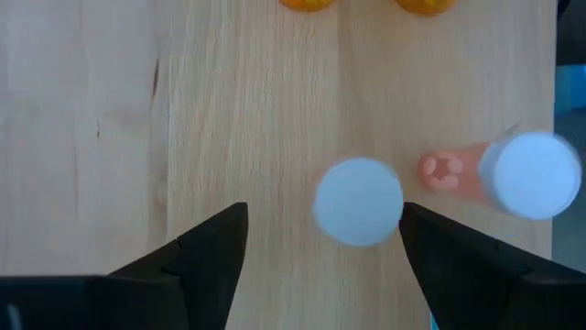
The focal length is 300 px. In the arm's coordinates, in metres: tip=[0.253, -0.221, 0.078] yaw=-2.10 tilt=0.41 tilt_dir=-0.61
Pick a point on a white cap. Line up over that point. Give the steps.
White cap: pixel (359, 192)
Where the gripper would land: (323, 219)
Offset right in the image ≈ 0.008 m
Offset up in the image ≈ 0.010 m
Image right, in the arm's axes = (cos(yaw), sin(yaw)) = (cos(-2.10), sin(-2.10)) = (-0.505, -0.863)
Image up, in the arm's axes = (-sin(yaw), cos(yaw)) = (0.863, -0.505)
Move = offset right * image right + offset up * image up = 0.008 * (-0.505, -0.863) + 0.010 * (0.863, -0.505) = (0.005, -0.012) m
Target = tip + move = (0.253, -0.221) + (0.005, -0.012) = (0.258, -0.233) m
Distance to move = sqrt(0.005^2 + (-0.012)^2) = 0.013 m
Lined up before the move (within 0.02 m)? 0.013 < 0.02, so yes
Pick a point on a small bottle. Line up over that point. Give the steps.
Small bottle: pixel (515, 173)
Where the gripper would land: (323, 219)
Offset right in the image ≈ 0.055 m
Offset up in the image ≈ 0.016 m
Image right, in the arm's axes = (cos(yaw), sin(yaw)) = (cos(-2.10), sin(-2.10)) = (-0.505, -0.863)
Image up, in the arm's axes = (-sin(yaw), cos(yaw)) = (0.863, -0.505)
Move = offset right * image right + offset up * image up = 0.055 * (-0.505, -0.863) + 0.016 * (0.863, -0.505) = (-0.014, -0.056) m
Target = tip + move = (0.253, -0.221) + (-0.014, -0.056) = (0.239, -0.277) m
Distance to move = sqrt((-0.014)^2 + (-0.056)^2) = 0.058 m
Lined up before the move (within 0.02 m)? 0.058 >= 0.02, so no
